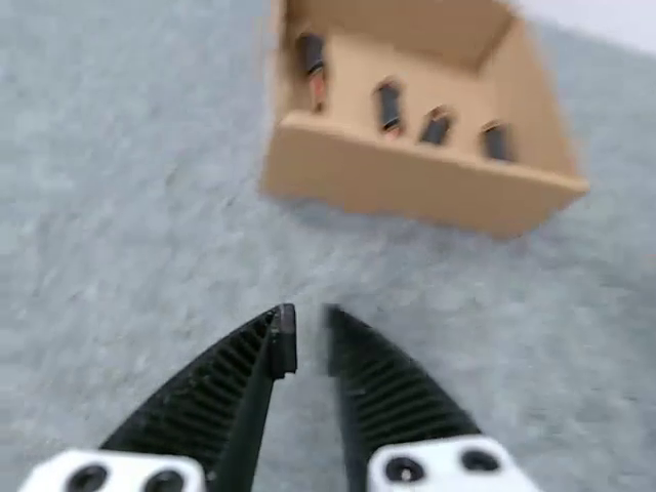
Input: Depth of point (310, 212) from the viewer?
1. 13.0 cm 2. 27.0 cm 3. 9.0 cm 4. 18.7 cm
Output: 2
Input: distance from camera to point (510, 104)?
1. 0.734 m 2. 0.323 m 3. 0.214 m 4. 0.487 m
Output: 2
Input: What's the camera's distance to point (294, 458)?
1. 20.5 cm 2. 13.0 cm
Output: 1
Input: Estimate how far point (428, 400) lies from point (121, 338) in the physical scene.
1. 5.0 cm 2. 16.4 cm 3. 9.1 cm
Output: 2
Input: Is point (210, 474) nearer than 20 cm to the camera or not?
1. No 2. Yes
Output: 2
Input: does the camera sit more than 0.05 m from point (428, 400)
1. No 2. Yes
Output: 2
